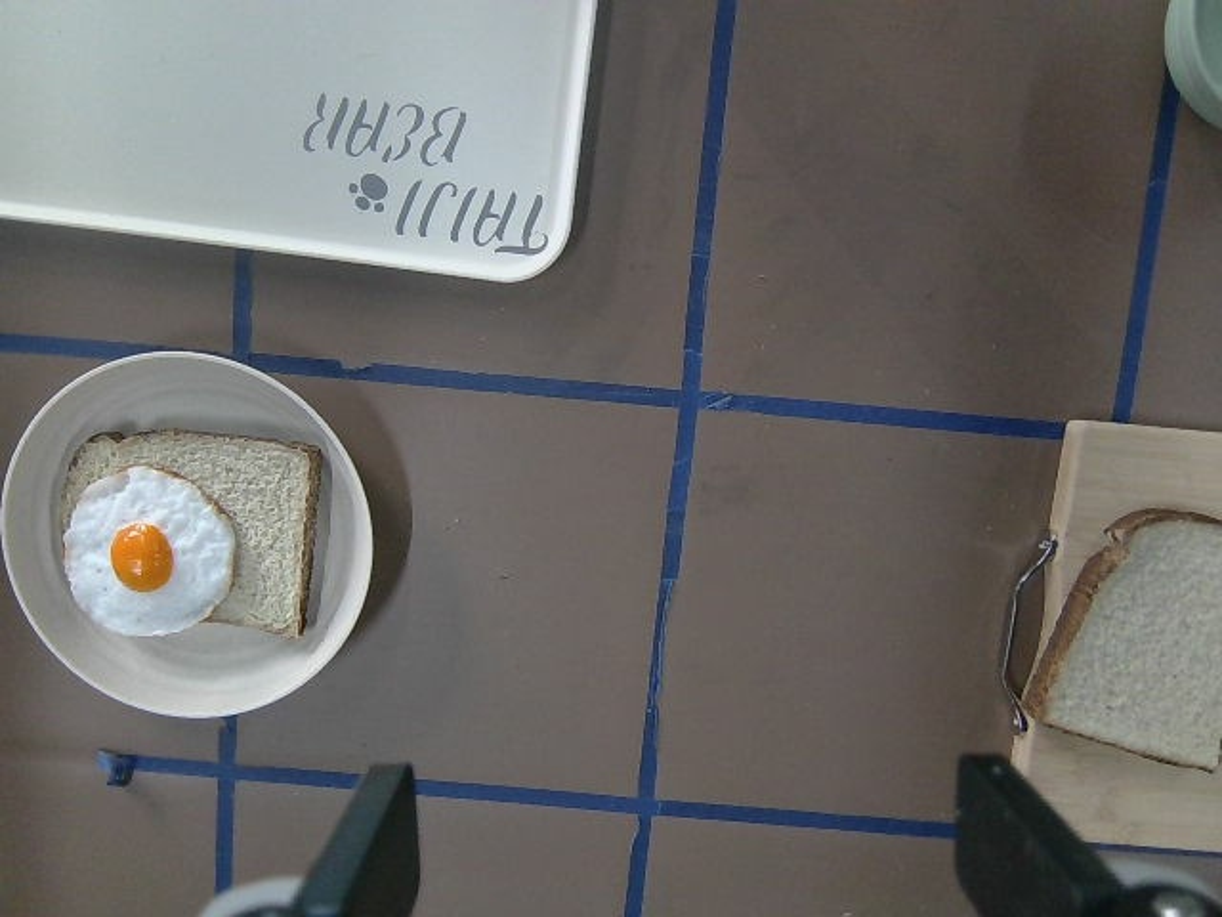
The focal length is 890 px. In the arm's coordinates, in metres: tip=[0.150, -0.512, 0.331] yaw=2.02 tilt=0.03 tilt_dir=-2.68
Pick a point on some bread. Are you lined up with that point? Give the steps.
Bread: pixel (1127, 677)
Spot straight below the gripper: (638, 516)
Gap right in the picture: about 0.261 m
Gap up in the picture: about -0.089 m
Picture right, in the arm's axes = (cos(yaw), sin(yaw)) = (cos(2.02), sin(2.02)) = (-0.434, 0.901)
Picture up, in the arm's axes = (-sin(yaw), cos(yaw)) = (-0.901, -0.434)
Move = gap right * picture right + gap up * picture up = 0.261 * (-0.434, 0.901) + (-0.089) * (-0.901, -0.434) = (-0.033, 0.274) m
New position = tip + move = (0.150, -0.512) + (-0.033, 0.274) = (0.117, -0.238) m
Distance to move = sqrt((-0.033)^2 + 0.274^2) = 0.276 m
Lined up (within 0.02 m)? 0.276 >= 0.02, so no
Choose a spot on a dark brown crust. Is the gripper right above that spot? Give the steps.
Dark brown crust: pixel (1127, 526)
Spot straight below the gripper: (638, 516)
Gap right in the picture: about 0.260 m
Gap up in the picture: about -0.007 m
Picture right, in the arm's axes = (cos(yaw), sin(yaw)) = (cos(2.02), sin(2.02)) = (-0.434, 0.901)
Picture up, in the arm's axes = (-sin(yaw), cos(yaw)) = (-0.901, -0.434)
Move = gap right * picture right + gap up * picture up = 0.260 * (-0.434, 0.901) + (-0.007) * (-0.901, -0.434) = (-0.107, 0.237) m
New position = tip + move = (0.150, -0.512) + (-0.107, 0.237) = (0.043, -0.275) m
Distance to move = sqrt((-0.107)^2 + 0.237^2) = 0.260 m
Lined up (within 0.02 m)? 0.260 >= 0.02, so no
